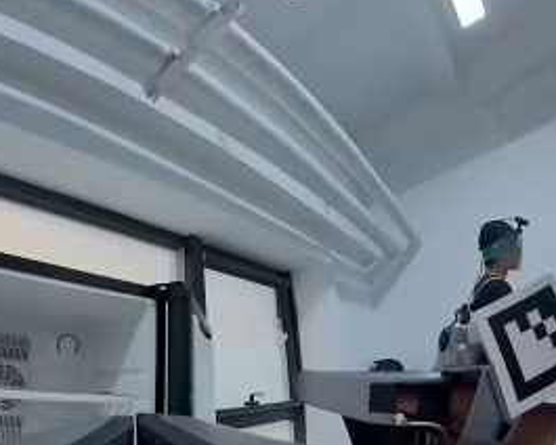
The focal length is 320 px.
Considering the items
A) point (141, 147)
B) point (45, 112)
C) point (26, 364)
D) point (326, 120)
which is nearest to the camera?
point (26, 364)

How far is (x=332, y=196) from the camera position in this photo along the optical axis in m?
1.895

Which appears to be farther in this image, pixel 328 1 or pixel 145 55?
pixel 328 1

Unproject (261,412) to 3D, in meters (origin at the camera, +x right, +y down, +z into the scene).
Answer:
(-0.021, 0.998, 1.582)

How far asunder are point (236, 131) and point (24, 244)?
37.08 inches

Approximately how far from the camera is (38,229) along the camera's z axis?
94.2 cm

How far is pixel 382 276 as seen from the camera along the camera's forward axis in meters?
2.924

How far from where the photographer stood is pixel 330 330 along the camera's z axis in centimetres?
202.1

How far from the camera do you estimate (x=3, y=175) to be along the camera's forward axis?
840 millimetres

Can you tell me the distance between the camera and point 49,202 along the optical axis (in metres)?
0.982

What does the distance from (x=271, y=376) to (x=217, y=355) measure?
1.604 ft

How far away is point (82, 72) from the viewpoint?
0.876m

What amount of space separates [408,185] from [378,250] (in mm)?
651

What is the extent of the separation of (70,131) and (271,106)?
0.781 meters

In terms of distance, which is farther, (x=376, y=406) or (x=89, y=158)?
(x=89, y=158)

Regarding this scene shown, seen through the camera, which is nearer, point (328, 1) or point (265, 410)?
point (265, 410)

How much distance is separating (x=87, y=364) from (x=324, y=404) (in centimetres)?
51.1

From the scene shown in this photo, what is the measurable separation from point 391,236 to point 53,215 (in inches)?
92.47

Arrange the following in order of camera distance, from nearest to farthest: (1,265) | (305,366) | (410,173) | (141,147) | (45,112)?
1. (1,265)
2. (45,112)
3. (141,147)
4. (305,366)
5. (410,173)

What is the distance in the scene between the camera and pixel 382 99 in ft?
10.093

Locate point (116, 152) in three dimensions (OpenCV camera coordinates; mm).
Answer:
(-553, -268, 1024)

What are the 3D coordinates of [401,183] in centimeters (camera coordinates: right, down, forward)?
(112.0, -34.6, 307.5)

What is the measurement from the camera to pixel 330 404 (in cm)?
19.9
